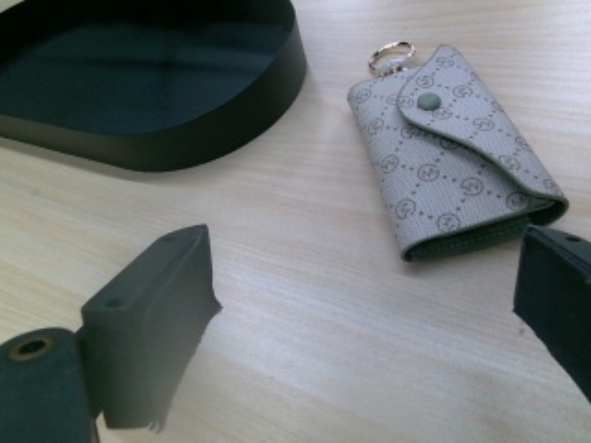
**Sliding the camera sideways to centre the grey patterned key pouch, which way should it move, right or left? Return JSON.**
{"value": "right"}

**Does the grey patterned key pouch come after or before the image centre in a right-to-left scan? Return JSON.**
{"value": "before"}

